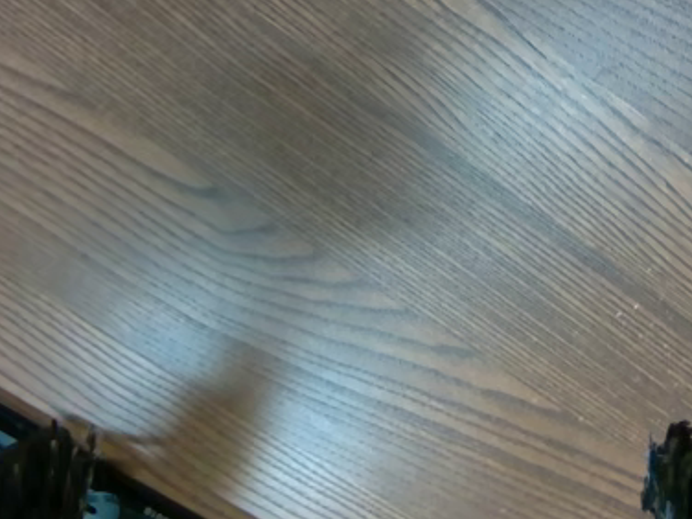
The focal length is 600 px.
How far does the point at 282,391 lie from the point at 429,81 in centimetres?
20.8

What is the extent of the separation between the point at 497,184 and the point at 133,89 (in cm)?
20.9

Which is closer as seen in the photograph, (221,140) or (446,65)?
(446,65)

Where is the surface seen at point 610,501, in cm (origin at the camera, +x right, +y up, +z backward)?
(17.6, -16.1, -38.9)

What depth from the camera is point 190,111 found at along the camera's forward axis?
0.33 m

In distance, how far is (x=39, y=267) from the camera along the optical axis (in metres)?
0.37

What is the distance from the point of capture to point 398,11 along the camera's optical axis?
12.18 inches

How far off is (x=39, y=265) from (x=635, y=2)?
0.37 meters

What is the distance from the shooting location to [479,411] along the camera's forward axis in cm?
37.7

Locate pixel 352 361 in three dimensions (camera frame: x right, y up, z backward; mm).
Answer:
(4, -63, -373)

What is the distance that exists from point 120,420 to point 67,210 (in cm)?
14.2

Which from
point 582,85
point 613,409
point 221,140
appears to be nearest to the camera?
point 582,85

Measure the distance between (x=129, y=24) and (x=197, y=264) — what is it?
0.14m

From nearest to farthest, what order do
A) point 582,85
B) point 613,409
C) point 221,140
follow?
point 582,85 → point 221,140 → point 613,409

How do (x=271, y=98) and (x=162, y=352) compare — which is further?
(x=162, y=352)

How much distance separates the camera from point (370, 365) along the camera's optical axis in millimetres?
373

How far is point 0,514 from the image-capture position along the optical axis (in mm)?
78

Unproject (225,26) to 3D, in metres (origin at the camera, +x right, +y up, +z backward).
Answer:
(-0.064, 0.124, -0.319)

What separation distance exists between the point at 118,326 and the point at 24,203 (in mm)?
91

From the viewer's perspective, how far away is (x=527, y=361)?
0.36 metres

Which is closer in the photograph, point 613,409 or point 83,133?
point 83,133

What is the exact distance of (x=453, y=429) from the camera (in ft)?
1.25

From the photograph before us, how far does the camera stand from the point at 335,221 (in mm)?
346
